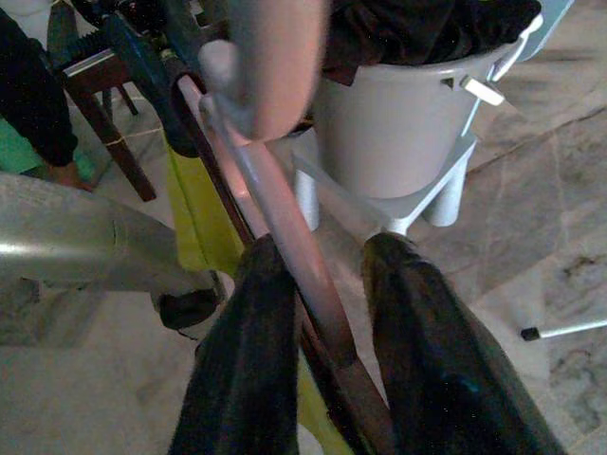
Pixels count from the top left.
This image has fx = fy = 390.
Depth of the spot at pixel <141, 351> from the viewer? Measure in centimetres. around 91.3 cm
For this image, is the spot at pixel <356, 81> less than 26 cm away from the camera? no
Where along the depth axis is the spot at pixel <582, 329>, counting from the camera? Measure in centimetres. around 83.0 cm
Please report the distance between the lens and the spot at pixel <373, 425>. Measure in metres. around 0.083 m
